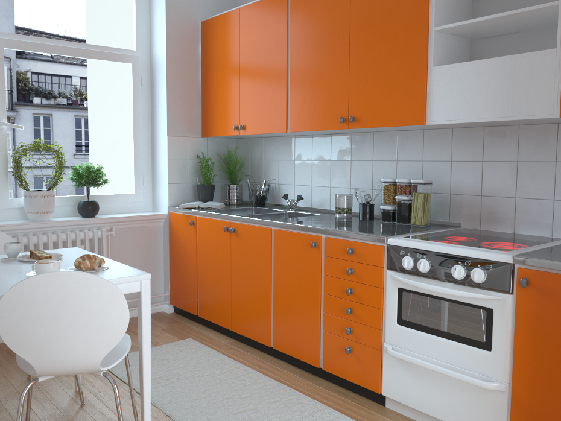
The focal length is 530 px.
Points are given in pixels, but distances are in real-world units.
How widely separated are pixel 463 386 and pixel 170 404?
1400 millimetres

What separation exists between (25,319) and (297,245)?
64.4 inches

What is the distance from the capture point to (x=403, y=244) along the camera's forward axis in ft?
8.31

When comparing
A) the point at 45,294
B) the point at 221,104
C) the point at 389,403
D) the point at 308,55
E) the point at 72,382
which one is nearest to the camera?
the point at 45,294

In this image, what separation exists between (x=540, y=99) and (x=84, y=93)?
3.07 metres

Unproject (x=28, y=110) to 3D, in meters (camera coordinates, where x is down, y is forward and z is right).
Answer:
(-0.71, 3.70, -1.78)

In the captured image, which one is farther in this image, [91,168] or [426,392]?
[91,168]

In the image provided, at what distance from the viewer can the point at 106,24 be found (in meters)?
4.05

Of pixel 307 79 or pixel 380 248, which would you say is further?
pixel 307 79

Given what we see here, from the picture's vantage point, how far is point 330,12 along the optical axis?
321 cm

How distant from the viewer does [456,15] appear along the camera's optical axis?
283 centimetres

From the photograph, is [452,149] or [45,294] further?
[452,149]

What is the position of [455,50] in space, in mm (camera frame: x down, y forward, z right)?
(-844, 2849, 921)

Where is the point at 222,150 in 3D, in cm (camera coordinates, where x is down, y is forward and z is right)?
(-51, 450, -49)

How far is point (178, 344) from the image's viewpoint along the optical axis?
3530mm

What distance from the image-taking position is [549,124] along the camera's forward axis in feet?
8.73

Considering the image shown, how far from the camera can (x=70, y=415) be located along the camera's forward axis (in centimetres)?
255

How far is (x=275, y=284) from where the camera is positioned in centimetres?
325

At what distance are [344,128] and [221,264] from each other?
1.27m

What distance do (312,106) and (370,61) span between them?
0.50 m

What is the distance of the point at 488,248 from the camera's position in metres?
2.30

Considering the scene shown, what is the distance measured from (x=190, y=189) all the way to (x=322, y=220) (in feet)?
4.78

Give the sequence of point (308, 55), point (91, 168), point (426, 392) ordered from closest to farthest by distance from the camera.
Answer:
point (426, 392), point (308, 55), point (91, 168)
